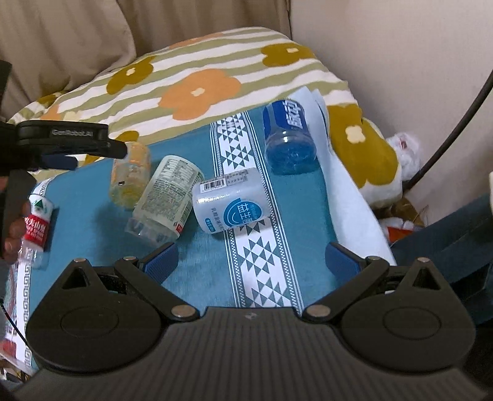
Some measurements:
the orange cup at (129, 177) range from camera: 263 mm
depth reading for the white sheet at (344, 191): 221 mm
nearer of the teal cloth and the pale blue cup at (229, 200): The pale blue cup
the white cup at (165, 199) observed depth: 235 mm
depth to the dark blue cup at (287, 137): 260 mm
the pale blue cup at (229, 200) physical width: 74 mm
